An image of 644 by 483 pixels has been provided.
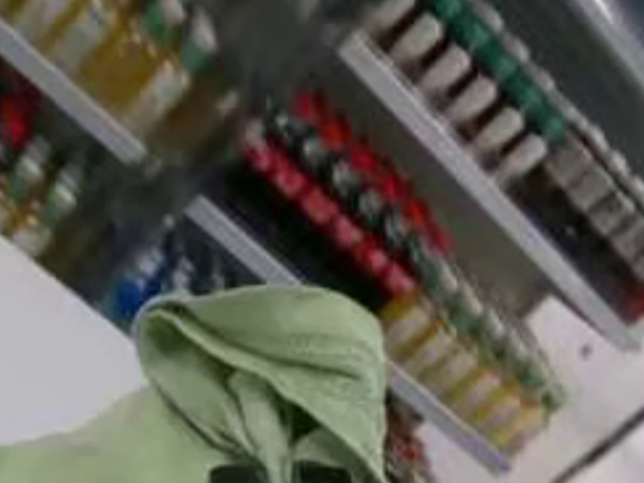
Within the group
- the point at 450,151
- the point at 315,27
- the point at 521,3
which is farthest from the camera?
the point at 521,3

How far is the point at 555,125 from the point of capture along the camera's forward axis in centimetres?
158.3

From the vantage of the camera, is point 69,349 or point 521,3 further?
point 521,3

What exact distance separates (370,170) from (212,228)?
0.297 m

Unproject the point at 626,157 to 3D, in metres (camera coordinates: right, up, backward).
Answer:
(0.658, 0.183, -1.992)

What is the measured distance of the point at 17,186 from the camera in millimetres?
1355

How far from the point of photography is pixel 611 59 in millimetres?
1734

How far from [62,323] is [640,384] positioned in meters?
1.463

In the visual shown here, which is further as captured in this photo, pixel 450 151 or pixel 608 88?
pixel 608 88

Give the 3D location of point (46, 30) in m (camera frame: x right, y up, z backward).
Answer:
(-0.420, 0.320, -1.294)

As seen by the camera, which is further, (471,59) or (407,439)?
(407,439)

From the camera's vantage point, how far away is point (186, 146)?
4.239 ft

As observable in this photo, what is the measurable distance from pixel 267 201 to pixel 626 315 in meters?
0.785

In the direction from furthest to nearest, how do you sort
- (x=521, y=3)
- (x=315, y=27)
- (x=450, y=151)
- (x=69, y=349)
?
(x=521, y=3) > (x=450, y=151) > (x=315, y=27) > (x=69, y=349)

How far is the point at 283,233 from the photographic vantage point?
1.530 metres

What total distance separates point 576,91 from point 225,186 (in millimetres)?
834

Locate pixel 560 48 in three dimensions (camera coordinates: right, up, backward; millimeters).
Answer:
(466, 379, -1796)

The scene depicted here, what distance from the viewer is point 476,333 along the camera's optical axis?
1678 mm

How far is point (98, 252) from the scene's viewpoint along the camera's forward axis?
1.329 metres

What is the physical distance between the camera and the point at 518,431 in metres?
1.779

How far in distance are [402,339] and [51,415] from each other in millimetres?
1225

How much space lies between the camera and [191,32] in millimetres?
1369

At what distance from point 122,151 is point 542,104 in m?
0.727
